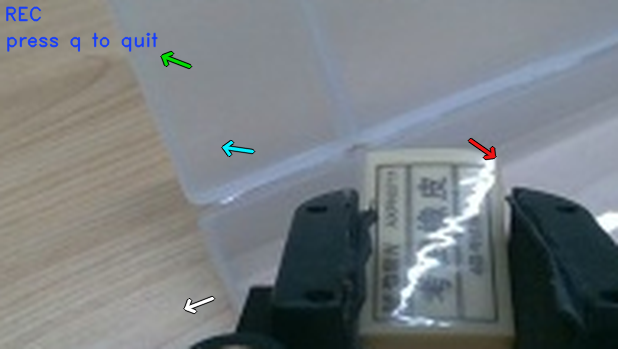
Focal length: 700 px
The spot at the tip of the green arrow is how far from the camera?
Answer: The z-distance from the camera to the spot at the tip of the green arrow is 15.9 centimeters.
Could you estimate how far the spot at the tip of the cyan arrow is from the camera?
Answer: Measured from the camera, the spot at the tip of the cyan arrow is 16.4 centimeters away.
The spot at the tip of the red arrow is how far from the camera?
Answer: The z-distance from the camera to the spot at the tip of the red arrow is 11.2 centimeters.
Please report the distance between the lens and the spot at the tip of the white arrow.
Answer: The z-distance from the camera to the spot at the tip of the white arrow is 16.9 centimeters.
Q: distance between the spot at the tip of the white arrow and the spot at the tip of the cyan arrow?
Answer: The Euclidean distance from the spot at the tip of the white arrow to the spot at the tip of the cyan arrow measures 4.0 centimeters.
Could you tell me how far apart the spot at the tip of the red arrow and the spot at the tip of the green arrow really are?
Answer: The distance separating the spot at the tip of the red arrow and the spot at the tip of the green arrow is roughly 8.1 centimeters.
